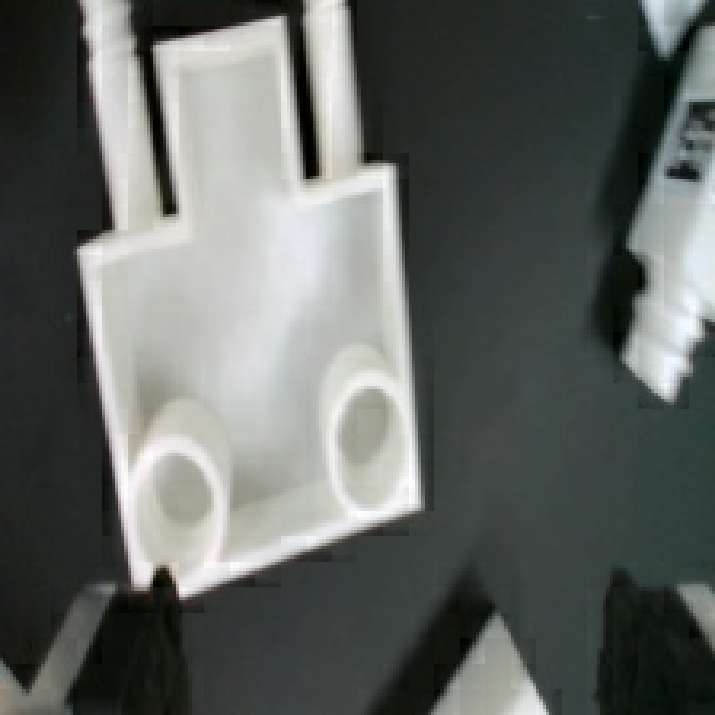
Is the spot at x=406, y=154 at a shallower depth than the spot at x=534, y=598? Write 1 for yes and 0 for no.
1
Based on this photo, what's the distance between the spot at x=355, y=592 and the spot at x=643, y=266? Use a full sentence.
In the real scene, the spot at x=355, y=592 and the spot at x=643, y=266 are separated by 15.0 cm, point to point.
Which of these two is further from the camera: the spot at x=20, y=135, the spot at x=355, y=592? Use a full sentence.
Comparing the spot at x=20, y=135 with the spot at x=355, y=592, the object at greater depth is the spot at x=355, y=592.
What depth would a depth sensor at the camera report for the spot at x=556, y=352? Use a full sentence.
In this image, the depth of the spot at x=556, y=352 is roughly 22.3 cm.
